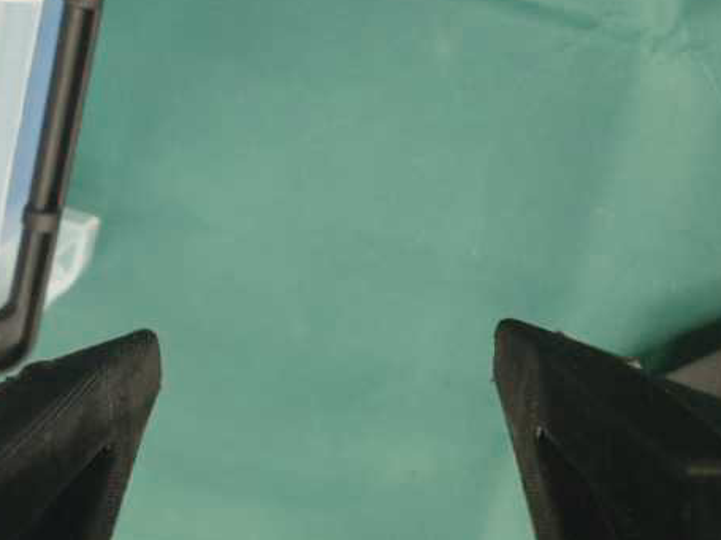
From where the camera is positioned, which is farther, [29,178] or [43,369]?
[29,178]

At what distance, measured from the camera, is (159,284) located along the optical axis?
12.92 inches

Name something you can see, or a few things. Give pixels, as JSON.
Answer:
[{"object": "black cable", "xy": [68, 132]}]

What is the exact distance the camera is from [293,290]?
1.067 feet

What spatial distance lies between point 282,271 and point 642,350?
0.115 m

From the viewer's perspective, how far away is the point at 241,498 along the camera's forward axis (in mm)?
354

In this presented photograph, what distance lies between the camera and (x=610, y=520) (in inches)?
5.04

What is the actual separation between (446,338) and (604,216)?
0.061 metres

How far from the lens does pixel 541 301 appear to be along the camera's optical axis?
1.050ft

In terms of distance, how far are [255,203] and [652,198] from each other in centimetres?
11.8

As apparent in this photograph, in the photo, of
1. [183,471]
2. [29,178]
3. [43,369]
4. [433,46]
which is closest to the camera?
[43,369]

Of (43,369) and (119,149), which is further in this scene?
(119,149)

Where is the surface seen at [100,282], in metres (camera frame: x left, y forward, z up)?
(0.084, 0.329, -0.004)

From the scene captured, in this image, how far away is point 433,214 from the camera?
1.027 feet

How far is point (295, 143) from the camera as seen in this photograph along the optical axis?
309mm

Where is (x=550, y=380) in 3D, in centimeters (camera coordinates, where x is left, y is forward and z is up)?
(-2.4, 13.2, -1.4)

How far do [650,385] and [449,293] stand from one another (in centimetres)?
20.1

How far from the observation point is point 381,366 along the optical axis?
332 millimetres
